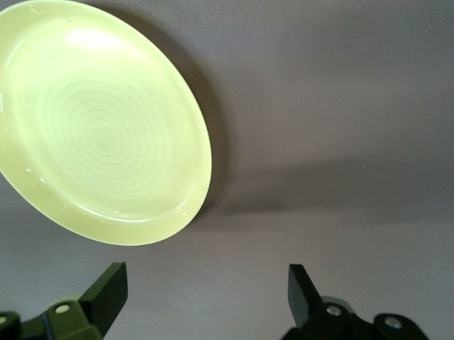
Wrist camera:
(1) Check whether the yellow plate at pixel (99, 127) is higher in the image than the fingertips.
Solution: yes
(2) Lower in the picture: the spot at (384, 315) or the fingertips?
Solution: the spot at (384, 315)
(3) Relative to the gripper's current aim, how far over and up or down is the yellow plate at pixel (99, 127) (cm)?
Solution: left 8.2, then up 8.7
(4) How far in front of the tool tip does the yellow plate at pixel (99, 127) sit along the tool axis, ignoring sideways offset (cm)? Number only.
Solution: 4.6
